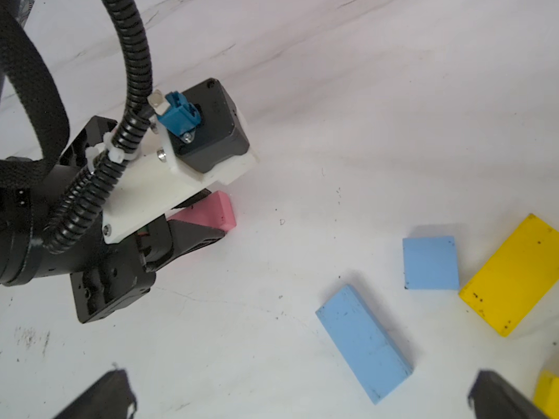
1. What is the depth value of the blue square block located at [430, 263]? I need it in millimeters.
Roughly 213 mm.
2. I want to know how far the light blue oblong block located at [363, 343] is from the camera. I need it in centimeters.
Looks like 21.5 cm.
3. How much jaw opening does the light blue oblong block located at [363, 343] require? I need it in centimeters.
Somewhere near 3.0 cm.
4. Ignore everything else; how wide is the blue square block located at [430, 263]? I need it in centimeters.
3.1 cm or so.
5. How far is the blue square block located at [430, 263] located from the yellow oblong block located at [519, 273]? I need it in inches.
Somewhere around 1.8 in.
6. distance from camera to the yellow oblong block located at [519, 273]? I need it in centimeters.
Somewhere near 19.4 cm.
